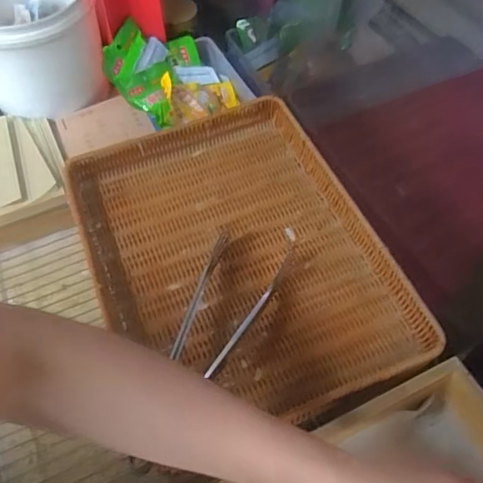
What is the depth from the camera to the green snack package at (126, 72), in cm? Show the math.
Edges: (104, 47), (170, 122)
Real span across the view ≈ 14.7 cm
Apparent span = √((170 - 104)² + (122 - 47)²) = 100 px
Focal length ≈ 500 px
Distance from the camera = focal length · real span / apparent span = 500 · 14.7 / 100 = 73.5 cm
